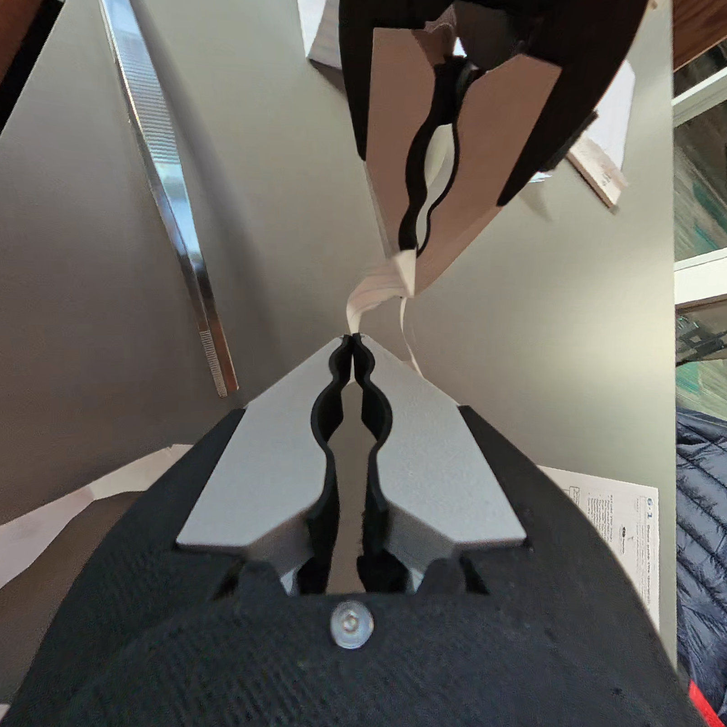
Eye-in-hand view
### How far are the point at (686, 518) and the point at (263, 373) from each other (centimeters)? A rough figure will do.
roughly 75 cm

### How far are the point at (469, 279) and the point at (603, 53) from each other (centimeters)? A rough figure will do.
roughly 17 cm

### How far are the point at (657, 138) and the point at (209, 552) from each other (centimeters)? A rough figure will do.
roughly 66 cm

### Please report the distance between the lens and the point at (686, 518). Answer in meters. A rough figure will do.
roughly 0.60 m

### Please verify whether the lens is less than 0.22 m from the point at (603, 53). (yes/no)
yes

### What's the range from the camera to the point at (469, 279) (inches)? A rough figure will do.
roughly 10 in

